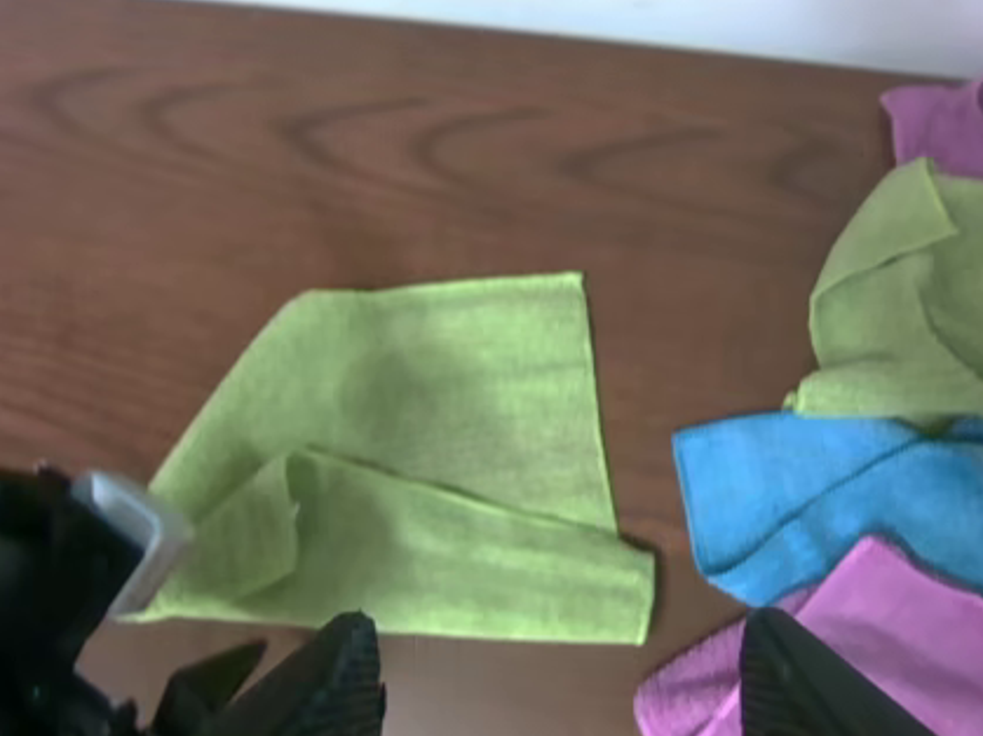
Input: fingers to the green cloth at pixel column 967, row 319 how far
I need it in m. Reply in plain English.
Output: From the end effector fingertips to the green cloth at pixel column 967, row 319 it is 0.393 m.
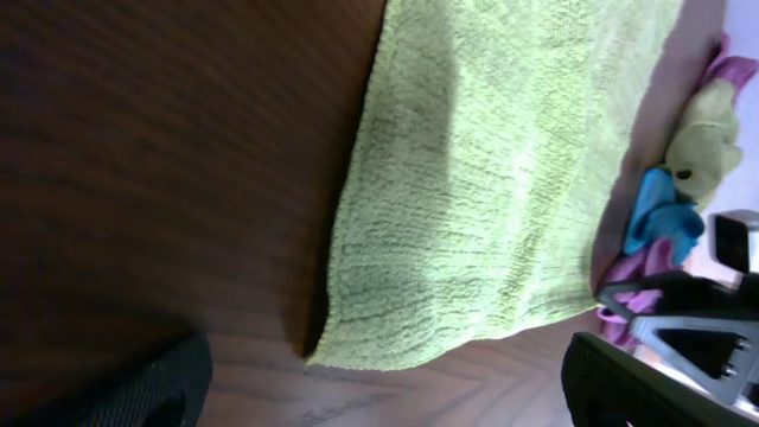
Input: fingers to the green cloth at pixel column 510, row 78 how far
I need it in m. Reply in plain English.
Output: From the end effector fingertips to the green cloth at pixel column 510, row 78 it is 0.125 m.
